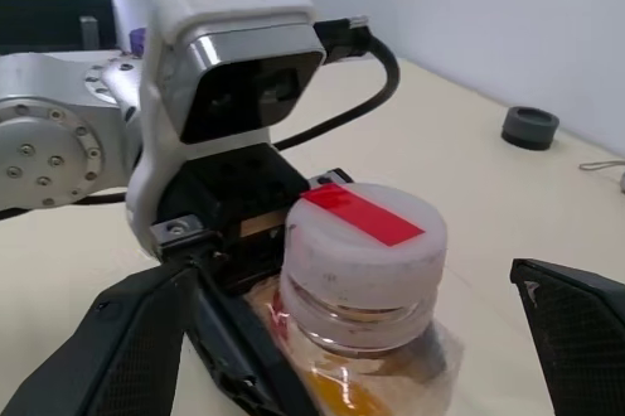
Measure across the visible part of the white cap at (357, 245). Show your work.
Physical size ≈ 3.8 cm
Edge pixels: (287, 241), (445, 251)
Size in the image = √((445 - 287)² + (251 - 241)²) = 158 px
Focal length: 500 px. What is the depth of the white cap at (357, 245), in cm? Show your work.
Distance = focal length × physical size / size in the image = 500 × 3.8 / 158 = 12.0 cm
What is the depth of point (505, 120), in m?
0.63
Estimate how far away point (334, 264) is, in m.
0.11
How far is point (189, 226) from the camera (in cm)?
16.2
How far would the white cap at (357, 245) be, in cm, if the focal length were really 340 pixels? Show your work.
Distance = focal length × physical size / size in the image = 340 × 3.8 / 158 = 8.2 cm
